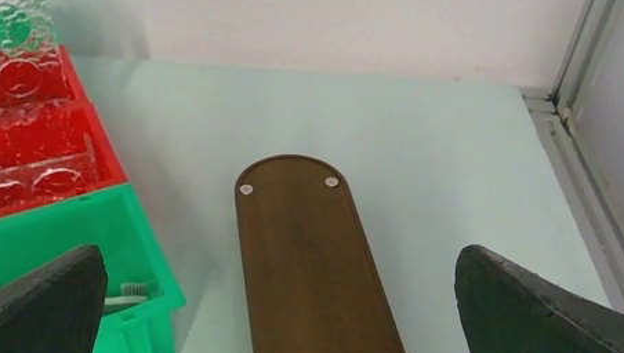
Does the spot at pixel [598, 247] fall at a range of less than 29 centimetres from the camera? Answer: No.
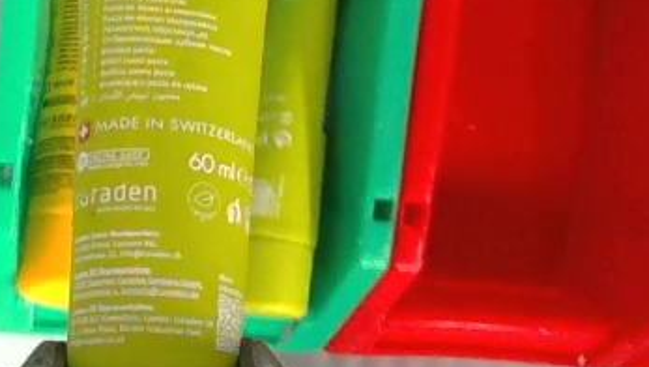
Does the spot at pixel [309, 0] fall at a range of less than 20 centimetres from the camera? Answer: No.
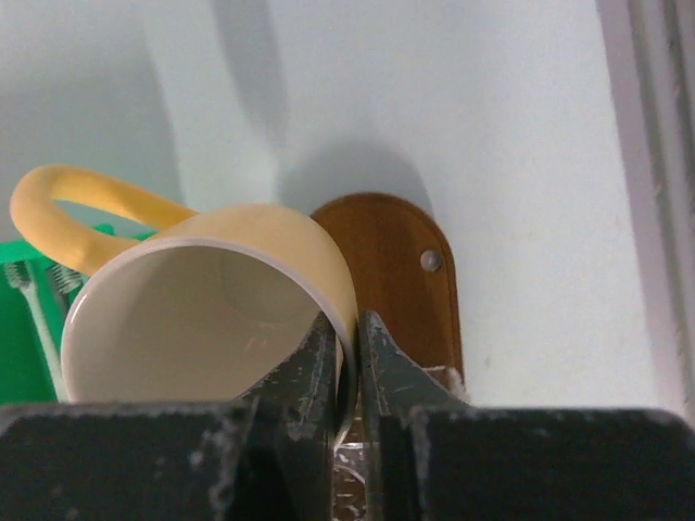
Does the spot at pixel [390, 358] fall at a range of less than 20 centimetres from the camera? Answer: Yes.
